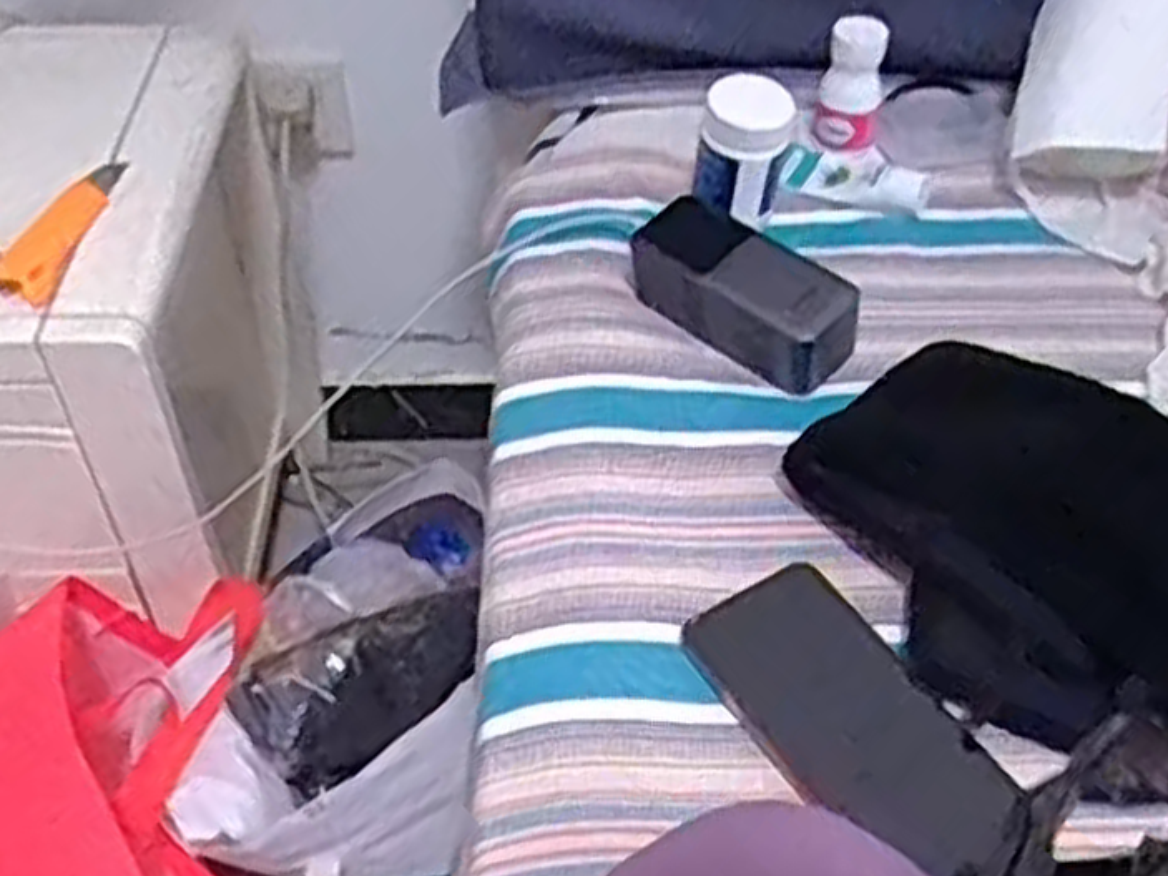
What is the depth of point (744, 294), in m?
0.717
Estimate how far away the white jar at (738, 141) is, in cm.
79.3
